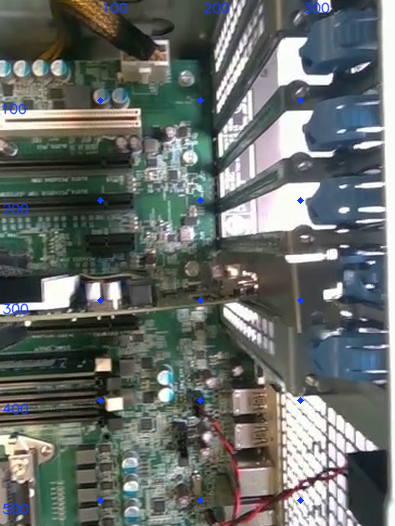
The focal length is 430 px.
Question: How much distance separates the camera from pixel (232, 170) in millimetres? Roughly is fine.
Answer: about 195 millimeters

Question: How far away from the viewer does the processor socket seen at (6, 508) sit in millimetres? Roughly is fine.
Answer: about 217 millimeters

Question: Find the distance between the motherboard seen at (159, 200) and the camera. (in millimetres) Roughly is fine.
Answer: about 224 millimeters

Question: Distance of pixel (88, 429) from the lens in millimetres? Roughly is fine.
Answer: about 223 millimeters

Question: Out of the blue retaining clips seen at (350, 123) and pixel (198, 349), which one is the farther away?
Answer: pixel (198, 349)

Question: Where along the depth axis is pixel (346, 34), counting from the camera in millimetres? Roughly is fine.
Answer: about 107 millimeters

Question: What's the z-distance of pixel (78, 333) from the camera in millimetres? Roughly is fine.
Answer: about 219 millimeters

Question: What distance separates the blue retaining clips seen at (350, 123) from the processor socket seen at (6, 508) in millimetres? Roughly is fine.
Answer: about 240 millimeters

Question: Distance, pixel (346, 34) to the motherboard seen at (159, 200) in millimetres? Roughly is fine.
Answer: about 133 millimeters

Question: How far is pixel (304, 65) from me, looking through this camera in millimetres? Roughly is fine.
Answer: about 116 millimeters

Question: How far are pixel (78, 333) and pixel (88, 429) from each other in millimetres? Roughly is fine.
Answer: about 52 millimeters

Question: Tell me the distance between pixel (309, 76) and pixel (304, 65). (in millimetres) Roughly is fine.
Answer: about 4 millimeters

